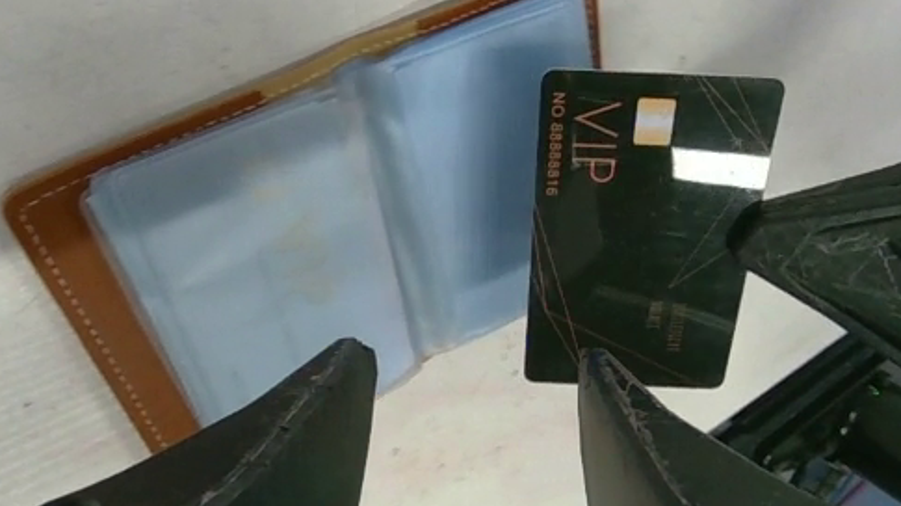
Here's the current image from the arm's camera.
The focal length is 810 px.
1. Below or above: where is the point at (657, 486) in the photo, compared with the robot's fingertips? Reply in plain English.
The point at (657, 486) appears below the robot's fingertips in the photo.
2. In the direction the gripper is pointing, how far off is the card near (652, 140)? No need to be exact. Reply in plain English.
To be level with the card near (652, 140), the gripper must still advance 6 cm.
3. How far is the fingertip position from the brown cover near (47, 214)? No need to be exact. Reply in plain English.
Distance from the claw tips to the brown cover near (47, 214) is estimated at 9 cm.
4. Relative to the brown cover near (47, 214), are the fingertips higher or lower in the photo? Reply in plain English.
The fingertips are lower in the photo.
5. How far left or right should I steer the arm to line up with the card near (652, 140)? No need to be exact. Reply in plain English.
The TCP must translate sideways to align with the card near (652, 140), by 4 cm to the right.
